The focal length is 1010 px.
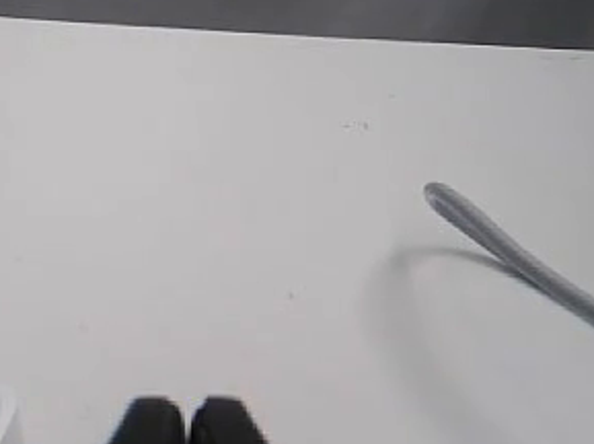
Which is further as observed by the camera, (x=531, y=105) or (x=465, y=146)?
(x=531, y=105)

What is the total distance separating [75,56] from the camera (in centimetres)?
65.4

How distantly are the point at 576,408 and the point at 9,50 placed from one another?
43.0 cm

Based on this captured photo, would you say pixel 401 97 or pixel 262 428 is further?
pixel 401 97

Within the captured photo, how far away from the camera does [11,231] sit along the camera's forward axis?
476mm

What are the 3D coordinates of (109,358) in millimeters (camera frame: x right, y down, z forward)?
(-75, 55, 403)

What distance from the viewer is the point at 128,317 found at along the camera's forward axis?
0.427m

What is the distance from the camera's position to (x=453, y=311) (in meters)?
0.447

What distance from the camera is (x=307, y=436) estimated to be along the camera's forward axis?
0.376m

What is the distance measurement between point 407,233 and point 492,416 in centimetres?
12.6

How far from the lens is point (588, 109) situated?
623 mm

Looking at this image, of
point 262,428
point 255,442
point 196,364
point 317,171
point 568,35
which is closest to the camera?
point 255,442

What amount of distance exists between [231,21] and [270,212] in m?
0.797

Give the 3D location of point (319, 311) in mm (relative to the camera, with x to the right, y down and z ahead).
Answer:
(10, 39, 440)

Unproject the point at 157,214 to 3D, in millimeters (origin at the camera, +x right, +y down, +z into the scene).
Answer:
(-69, -4, 497)

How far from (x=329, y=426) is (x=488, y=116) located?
11.21 inches

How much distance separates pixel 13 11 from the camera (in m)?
1.248

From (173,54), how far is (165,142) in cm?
12.4

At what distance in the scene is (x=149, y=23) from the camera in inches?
49.59

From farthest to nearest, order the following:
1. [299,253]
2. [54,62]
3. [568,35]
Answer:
[568,35] → [54,62] → [299,253]

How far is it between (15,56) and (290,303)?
1.015ft

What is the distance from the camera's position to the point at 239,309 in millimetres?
437
